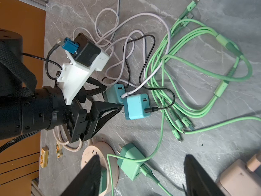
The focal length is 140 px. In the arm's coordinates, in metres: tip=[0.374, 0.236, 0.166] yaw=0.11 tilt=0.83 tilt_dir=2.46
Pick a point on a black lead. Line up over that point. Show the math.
Black lead: at (151, 109)
Where the gripper would land: (201, 123)
Gap right in the image ≈ -0.075 m
Gap up in the image ≈ 0.017 m
Image right, in the arm's axes = (cos(yaw), sin(yaw)) = (cos(0.11), sin(0.11)) = (0.994, 0.110)
Image up, in the arm's axes = (-sin(yaw), cos(yaw)) = (-0.110, 0.994)
Move = gap right × image right + gap up × image up = -0.075 × (0.994, 0.110) + 0.017 × (-0.110, 0.994) = (-0.076, 0.009) m
Target = tip + move = (0.374, 0.236) + (-0.076, 0.009) = (0.298, 0.245) m
Length of the move = √((-0.076)² + 0.009²) = 0.077 m
Lined up already (within 0.02 m)? 0.077 ≥ 0.02, so no
